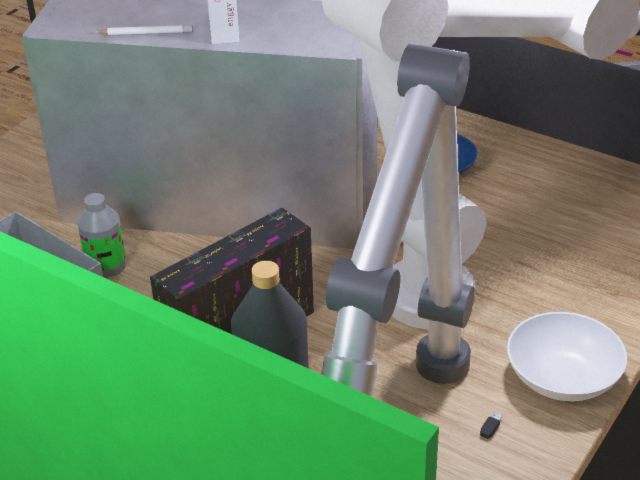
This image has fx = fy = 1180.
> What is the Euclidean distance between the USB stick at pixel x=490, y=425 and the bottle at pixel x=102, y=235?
~0.63 m
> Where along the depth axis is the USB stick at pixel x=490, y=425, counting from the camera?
~1.53 m
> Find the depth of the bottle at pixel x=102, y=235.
~1.74 m
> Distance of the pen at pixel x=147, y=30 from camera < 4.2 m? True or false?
true
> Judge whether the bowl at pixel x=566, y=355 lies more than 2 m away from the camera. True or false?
false
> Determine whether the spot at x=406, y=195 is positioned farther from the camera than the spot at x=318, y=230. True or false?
false
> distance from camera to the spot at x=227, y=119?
~1.72 m
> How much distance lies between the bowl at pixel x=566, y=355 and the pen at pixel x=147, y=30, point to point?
~0.75 m
